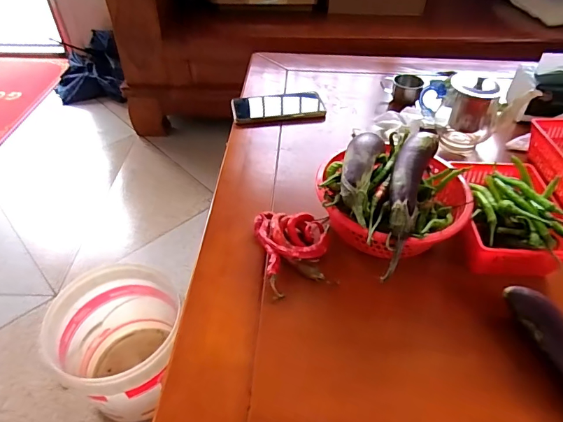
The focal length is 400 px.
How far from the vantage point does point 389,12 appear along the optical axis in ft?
5.16

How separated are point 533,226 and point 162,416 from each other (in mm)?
419

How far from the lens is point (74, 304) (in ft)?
2.72

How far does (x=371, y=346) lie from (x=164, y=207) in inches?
55.63

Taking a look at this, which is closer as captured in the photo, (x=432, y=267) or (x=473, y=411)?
(x=473, y=411)

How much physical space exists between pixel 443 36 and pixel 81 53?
1887mm

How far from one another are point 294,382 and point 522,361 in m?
0.22

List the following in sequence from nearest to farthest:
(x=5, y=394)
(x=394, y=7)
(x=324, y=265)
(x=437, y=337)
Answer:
(x=437, y=337) → (x=324, y=265) → (x=5, y=394) → (x=394, y=7)

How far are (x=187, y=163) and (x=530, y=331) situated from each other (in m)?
1.48

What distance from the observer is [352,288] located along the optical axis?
461mm

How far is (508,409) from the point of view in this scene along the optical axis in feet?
1.21

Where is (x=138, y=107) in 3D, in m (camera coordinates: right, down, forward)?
(-0.568, -0.413, 1.598)

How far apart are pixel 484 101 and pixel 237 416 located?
562 mm

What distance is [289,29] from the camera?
157.3 cm

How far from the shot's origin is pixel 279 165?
641 millimetres

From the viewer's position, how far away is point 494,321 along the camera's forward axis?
42.8 cm

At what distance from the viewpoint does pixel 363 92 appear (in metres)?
0.80

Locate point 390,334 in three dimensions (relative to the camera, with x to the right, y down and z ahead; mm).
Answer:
(115, 131, 430)

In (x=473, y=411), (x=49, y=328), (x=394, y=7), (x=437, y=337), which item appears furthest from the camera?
(x=394, y=7)

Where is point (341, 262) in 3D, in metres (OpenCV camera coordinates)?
(0.071, 0.060, 0.477)

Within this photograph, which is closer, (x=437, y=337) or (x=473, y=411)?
(x=473, y=411)

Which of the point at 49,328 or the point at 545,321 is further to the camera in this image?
the point at 49,328

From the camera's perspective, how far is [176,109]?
1.63 m
